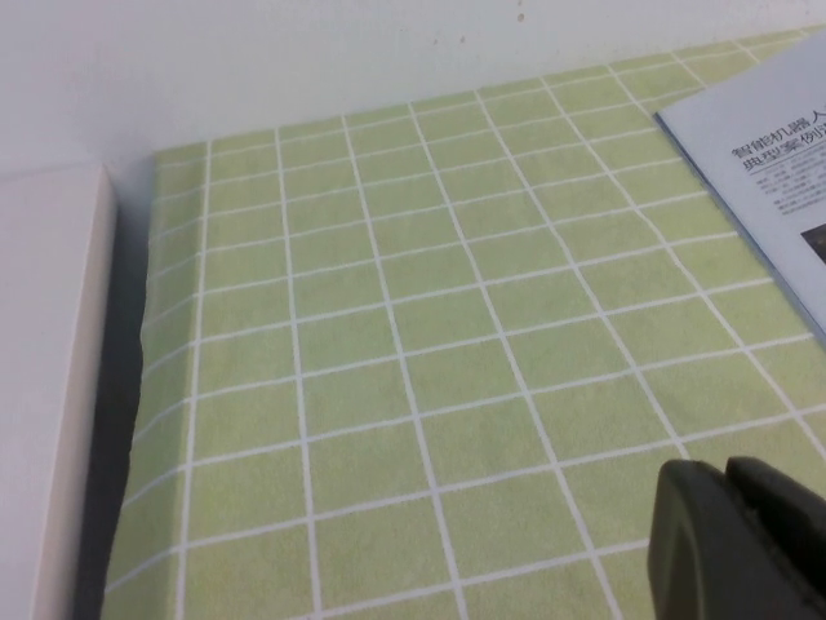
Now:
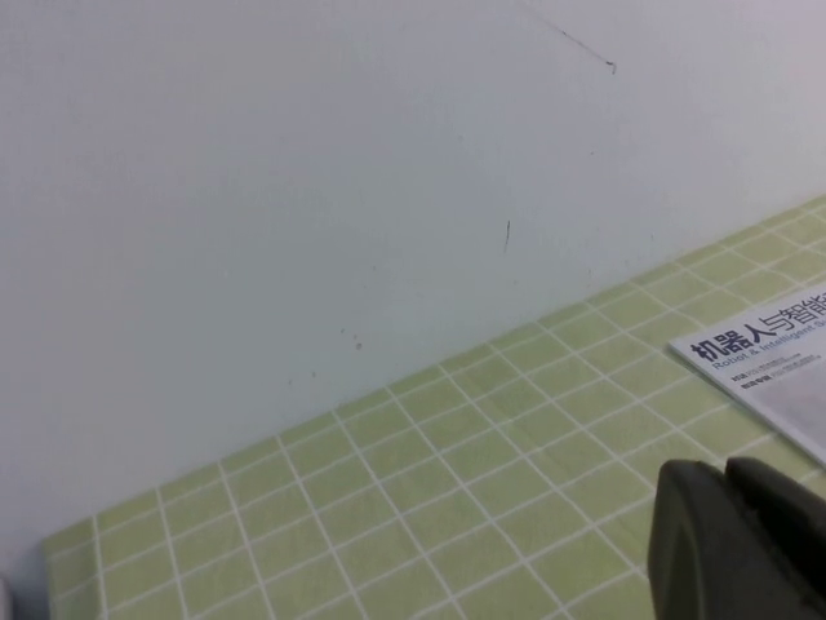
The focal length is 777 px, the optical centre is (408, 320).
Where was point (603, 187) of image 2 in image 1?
out of view
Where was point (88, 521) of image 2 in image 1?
[203, 144]
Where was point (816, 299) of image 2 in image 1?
out of view
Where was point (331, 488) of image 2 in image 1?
[457, 155]
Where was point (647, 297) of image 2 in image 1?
out of view
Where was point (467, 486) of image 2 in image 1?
[614, 173]
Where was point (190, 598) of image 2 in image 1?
[292, 220]
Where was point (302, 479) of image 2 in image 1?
[428, 143]
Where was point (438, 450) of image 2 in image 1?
[586, 138]
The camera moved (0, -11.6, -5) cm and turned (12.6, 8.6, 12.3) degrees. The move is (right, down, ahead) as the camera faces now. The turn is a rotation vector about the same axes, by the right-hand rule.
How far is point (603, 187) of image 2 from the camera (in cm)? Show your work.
Match in image 1: out of view, so can't triangulate
Estimated depth ≈ 66.4 cm
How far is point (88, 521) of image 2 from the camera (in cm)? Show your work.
Match in image 1: (203, 144)
Lens distortion: small
Corrected for the turn = (203, 144) rotated by (-12.6, -8.6, -12.3) degrees = (62, 374)
Disparity in y = 374 − 521 = -147 px
Pixels from centre = 374 − 320 = 54 px
Depth = (focal length × move down − pixels from centre × move ahead) / disparity = (777 × (-11.6) − 54 × (-5)) / (-147) = (-9013.2 − (-270)) / (-147) = -8743.2 / (-147) = 59.5 cm
